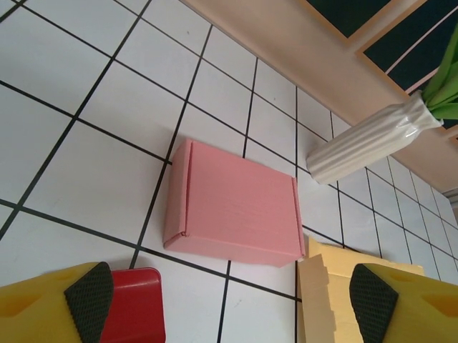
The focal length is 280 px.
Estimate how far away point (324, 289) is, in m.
0.31
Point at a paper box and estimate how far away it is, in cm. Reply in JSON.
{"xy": [337, 285], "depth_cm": 38.4}
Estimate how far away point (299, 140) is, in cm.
48.5
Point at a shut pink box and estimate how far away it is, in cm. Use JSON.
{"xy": [232, 207], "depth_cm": 28.6}
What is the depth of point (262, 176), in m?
0.33
